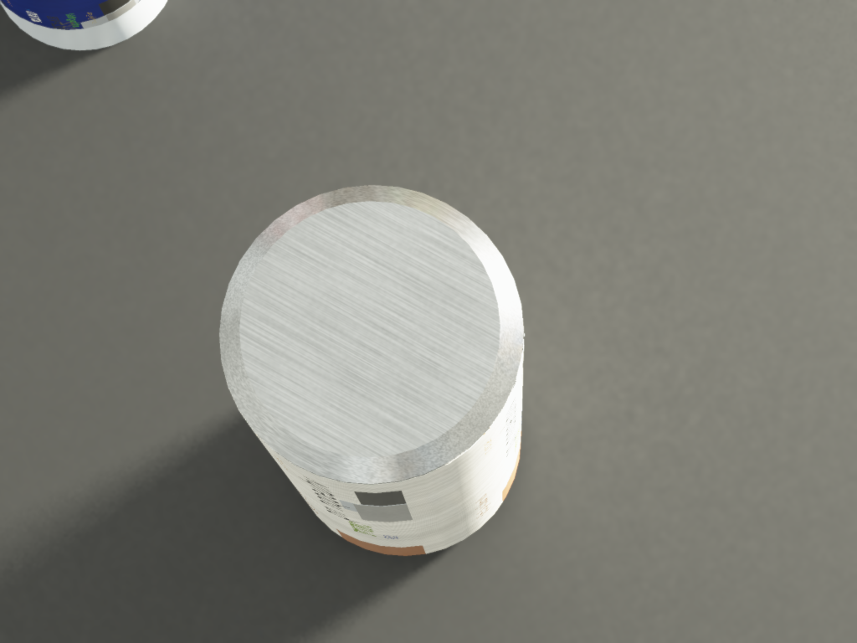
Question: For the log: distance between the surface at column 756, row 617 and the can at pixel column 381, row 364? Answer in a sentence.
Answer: In the real scene, the surface at column 756, row 617 and the can at pixel column 381, row 364 are separated by 0.159m, point to point.

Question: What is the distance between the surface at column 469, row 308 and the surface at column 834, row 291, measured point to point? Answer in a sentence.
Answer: As the crow flies, the surface at column 469, row 308 to the surface at column 834, row 291 is 0.161m.

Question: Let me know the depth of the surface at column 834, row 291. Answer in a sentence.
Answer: The estimated depth of the surface at column 834, row 291 from the camera is 0.506m.

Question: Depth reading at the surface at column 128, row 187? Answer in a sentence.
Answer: From where the picture was taken, the surface at column 128, row 187 is about 0.517m away.

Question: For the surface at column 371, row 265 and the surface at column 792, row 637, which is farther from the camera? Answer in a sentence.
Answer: Comparing how far the surface at column 371, row 265 and the surface at column 792, row 637 are from the camera, the farther is the surface at column 792, row 637.

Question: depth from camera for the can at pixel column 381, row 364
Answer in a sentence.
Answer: The can at pixel column 381, row 364 is at a depth of 0.369m.

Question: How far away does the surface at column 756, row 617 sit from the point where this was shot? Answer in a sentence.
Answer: The depth of the surface at column 756, row 617 is 0.491m.

